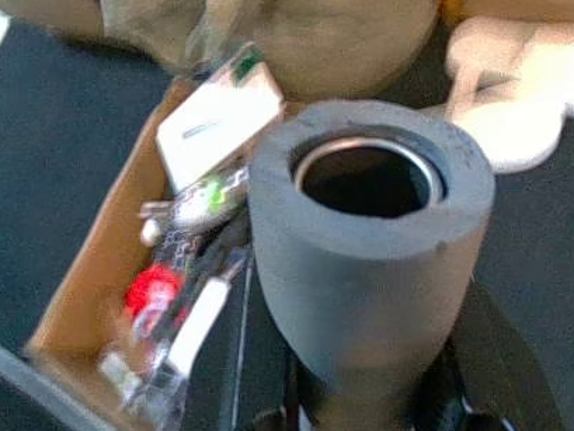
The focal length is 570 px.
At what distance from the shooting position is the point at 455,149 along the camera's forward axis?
0.067m

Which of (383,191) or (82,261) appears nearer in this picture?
(383,191)

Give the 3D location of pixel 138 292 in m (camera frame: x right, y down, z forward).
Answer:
(-0.202, 0.104, 0.792)

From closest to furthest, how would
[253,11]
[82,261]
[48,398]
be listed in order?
[253,11], [82,261], [48,398]

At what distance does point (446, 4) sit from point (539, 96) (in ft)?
0.629

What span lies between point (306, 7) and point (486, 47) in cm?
28.3

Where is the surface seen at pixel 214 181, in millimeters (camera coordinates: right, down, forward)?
(-96, -45, 754)

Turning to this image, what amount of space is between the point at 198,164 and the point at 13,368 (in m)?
0.536

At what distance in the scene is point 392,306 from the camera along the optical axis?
61mm

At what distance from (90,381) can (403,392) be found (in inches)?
29.15

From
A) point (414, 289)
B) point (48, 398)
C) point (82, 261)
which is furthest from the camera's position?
point (48, 398)

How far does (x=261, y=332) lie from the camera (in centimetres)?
7.4

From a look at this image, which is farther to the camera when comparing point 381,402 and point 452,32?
point 452,32

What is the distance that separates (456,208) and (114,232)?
765mm

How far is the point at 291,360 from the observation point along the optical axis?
0.235 feet

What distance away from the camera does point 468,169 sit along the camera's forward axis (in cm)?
6.5

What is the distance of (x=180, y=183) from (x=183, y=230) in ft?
0.216

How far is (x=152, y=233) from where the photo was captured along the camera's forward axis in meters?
0.781

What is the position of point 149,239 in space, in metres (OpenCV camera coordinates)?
(-0.189, 0.032, 0.792)

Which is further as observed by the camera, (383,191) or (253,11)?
(253,11)

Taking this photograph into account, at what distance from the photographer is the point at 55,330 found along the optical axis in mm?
765

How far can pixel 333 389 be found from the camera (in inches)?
2.90

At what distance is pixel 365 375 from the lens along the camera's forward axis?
0.069 m
